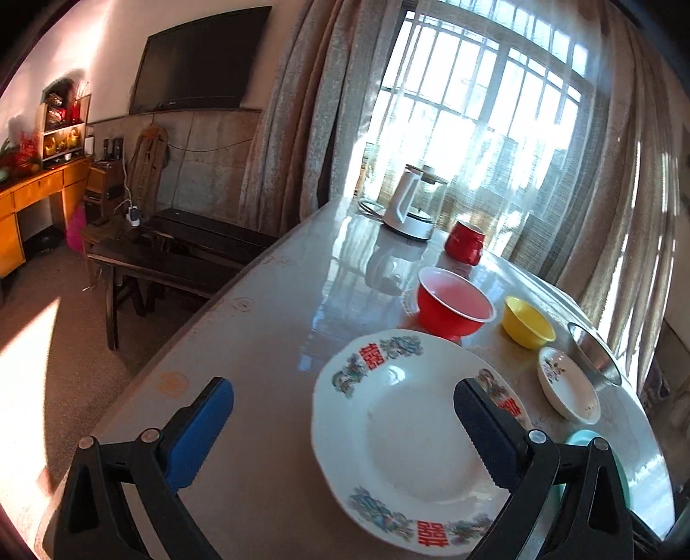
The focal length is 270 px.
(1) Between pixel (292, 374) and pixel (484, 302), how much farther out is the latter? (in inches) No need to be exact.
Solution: 4
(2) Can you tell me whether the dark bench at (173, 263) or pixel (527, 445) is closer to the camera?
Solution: pixel (527, 445)
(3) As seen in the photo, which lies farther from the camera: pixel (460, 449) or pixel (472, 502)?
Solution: pixel (460, 449)
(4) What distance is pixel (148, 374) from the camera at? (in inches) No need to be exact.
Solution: 7
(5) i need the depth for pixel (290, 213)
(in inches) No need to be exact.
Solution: 43
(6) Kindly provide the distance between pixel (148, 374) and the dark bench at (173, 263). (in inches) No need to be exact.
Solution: 37
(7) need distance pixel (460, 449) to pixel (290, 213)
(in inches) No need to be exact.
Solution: 43
